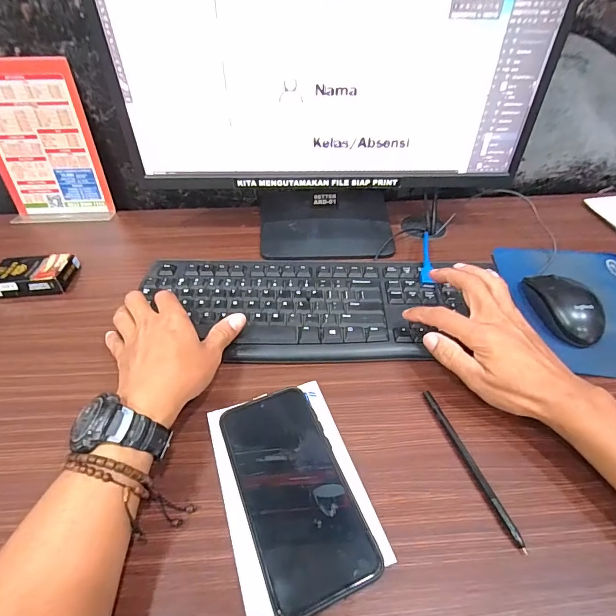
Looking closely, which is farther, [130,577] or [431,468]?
[431,468]

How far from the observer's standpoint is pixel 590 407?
29.8cm

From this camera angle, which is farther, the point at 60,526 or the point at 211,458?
the point at 211,458

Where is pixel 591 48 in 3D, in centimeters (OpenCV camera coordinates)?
(39.4, -36.0, 53.7)

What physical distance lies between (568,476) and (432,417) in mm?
113

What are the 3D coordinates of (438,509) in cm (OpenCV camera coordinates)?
(10.2, 15.7, 30.2)

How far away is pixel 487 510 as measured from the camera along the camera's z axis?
0.299 m

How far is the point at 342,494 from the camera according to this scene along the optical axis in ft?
0.966

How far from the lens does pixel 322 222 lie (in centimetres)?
57.1

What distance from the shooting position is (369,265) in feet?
1.597

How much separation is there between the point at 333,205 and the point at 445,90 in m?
0.215

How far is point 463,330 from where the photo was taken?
347 mm

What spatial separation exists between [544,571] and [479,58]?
0.488 metres

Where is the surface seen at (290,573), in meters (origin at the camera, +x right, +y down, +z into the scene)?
(-0.012, 0.179, 0.260)

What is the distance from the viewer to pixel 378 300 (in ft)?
1.462

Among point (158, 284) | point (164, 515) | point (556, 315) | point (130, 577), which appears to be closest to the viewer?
point (130, 577)

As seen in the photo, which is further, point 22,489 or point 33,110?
point 33,110

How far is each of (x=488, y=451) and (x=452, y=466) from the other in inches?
1.46

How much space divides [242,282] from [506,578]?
0.365 metres

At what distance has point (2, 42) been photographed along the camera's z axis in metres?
0.496

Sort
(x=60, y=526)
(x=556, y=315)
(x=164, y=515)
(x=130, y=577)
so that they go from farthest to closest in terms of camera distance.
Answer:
(x=556, y=315), (x=164, y=515), (x=130, y=577), (x=60, y=526)

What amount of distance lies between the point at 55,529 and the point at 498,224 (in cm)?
62.9

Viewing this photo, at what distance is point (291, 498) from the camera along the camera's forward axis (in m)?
0.294
